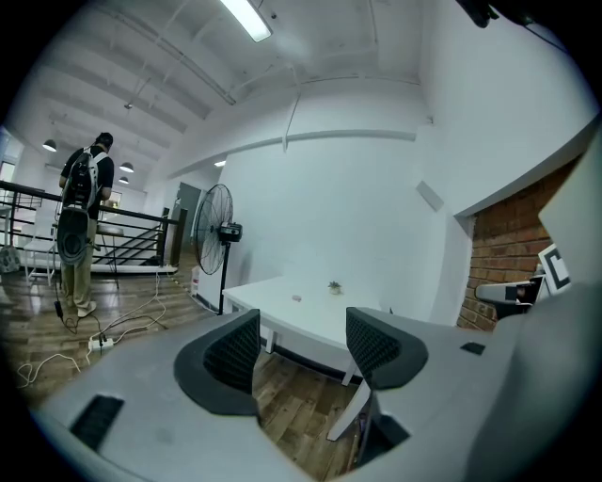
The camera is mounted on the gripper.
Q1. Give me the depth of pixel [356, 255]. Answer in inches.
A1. 38.7 inches, roughly.

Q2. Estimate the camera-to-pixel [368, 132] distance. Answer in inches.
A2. 39.3 inches, roughly.

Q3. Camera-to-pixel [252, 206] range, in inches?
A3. Around 55.0 inches.

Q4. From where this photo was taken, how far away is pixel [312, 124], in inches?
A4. About 46.7 inches from the camera.

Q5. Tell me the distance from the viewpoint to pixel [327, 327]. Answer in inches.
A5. About 19.7 inches from the camera.

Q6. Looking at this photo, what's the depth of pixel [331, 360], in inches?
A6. Pixel [331, 360] sits about 36.5 inches away.

